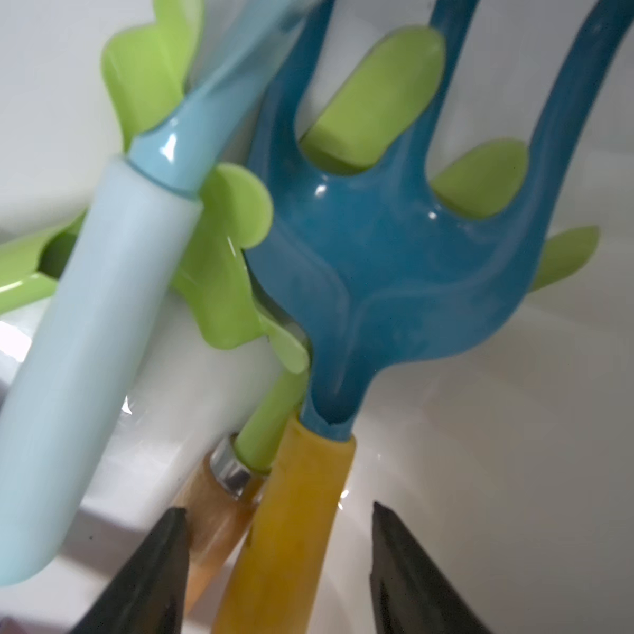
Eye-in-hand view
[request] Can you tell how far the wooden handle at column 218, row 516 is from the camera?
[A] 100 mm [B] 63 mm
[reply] A
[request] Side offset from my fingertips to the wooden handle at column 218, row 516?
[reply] left by 17 mm
